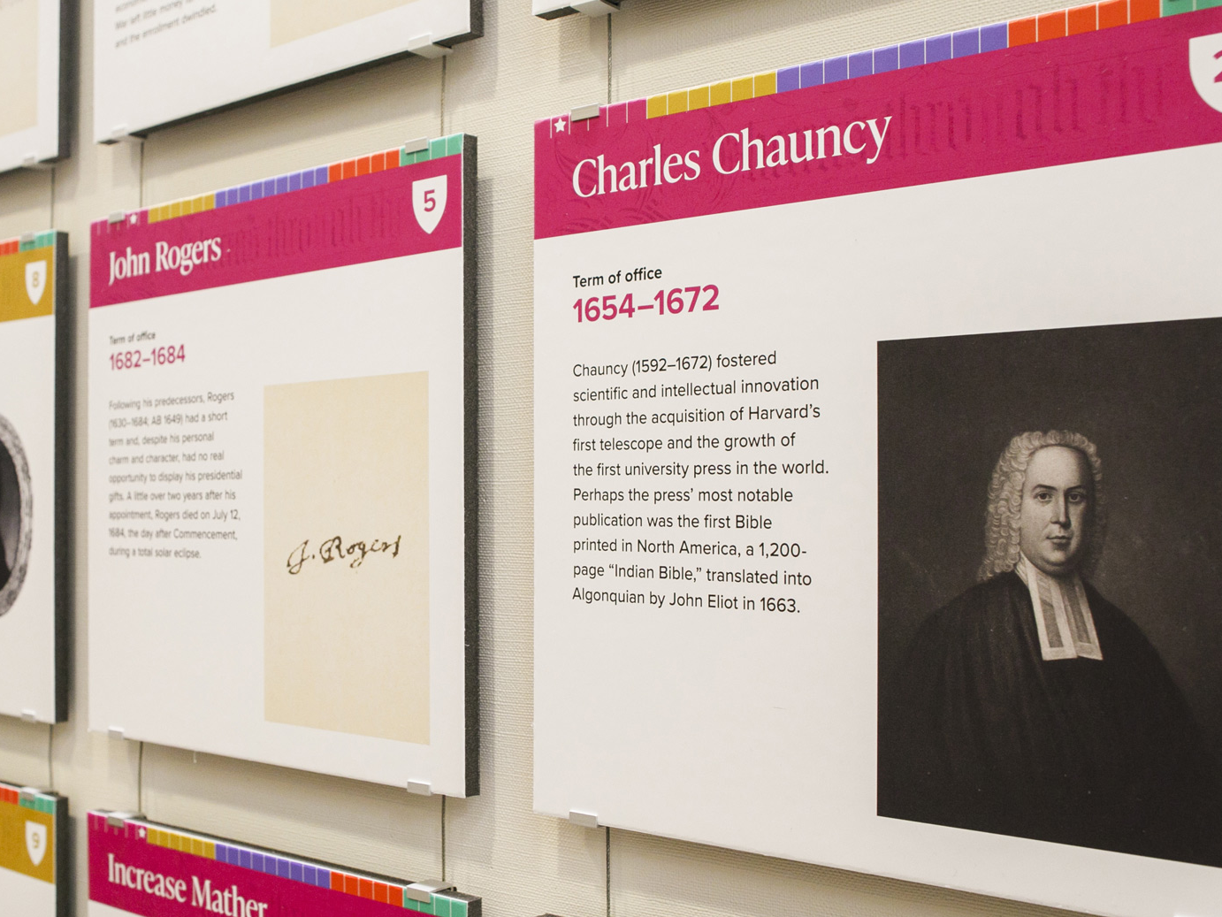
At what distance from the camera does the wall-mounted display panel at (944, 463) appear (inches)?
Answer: The depth is 19.3 in.
